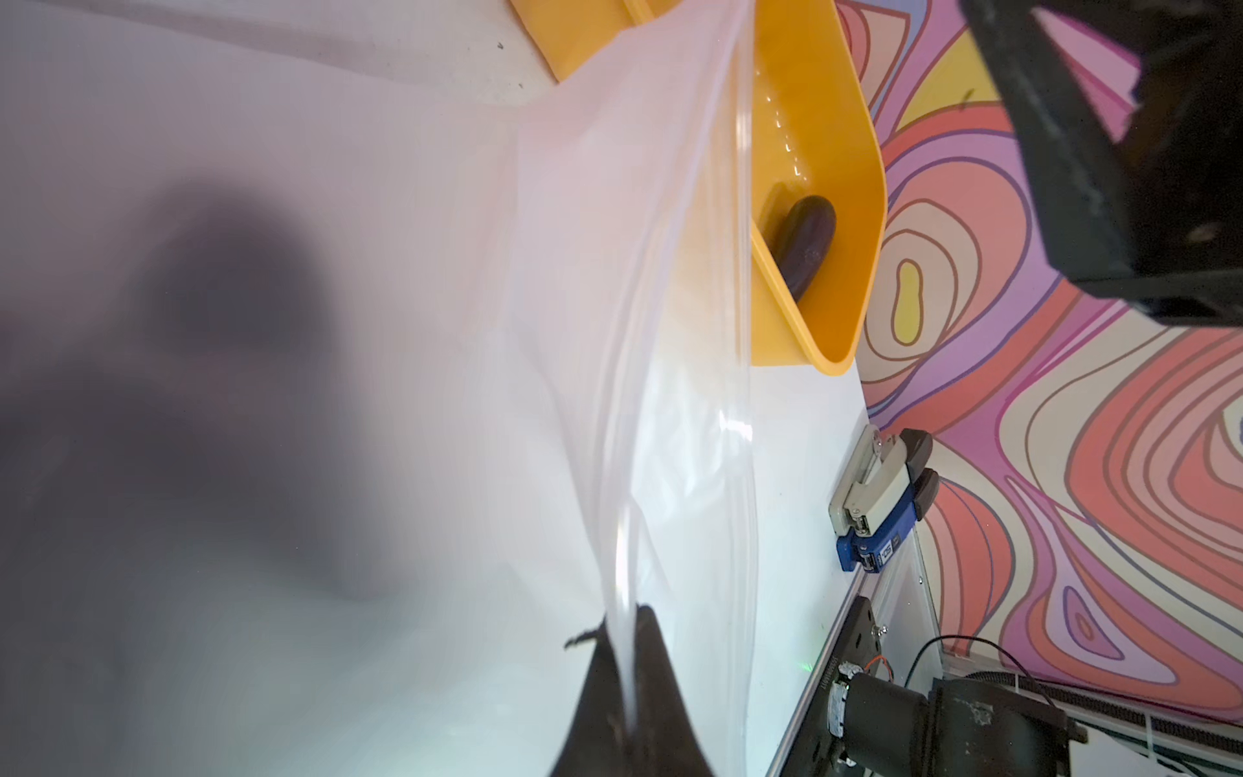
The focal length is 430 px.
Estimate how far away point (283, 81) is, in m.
0.143
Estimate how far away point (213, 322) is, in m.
0.127
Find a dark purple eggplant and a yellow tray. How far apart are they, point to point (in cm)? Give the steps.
Dark purple eggplant: pixel (809, 228), depth ~ 35.1 cm
Yellow tray: pixel (813, 136), depth ~ 38.2 cm
Offset in the image plane ~ 8.7 cm
Depth offset = 38.2 - 35.1 = 3.1 cm
Total distance = sqrt(offset in the image plane**2 + depth offset**2) = sqrt(8.7**2 + 3.1**2) = 9.2 cm
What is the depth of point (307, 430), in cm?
14.0
